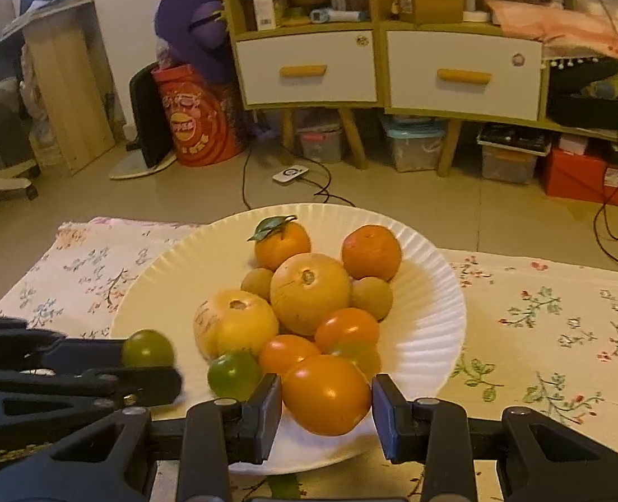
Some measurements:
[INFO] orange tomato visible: Yes.
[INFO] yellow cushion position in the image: Not in this picture.
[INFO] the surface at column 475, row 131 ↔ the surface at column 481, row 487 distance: 39.9 inches.
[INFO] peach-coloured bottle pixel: Not found.
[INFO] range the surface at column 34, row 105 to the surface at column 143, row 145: 24.7 inches.
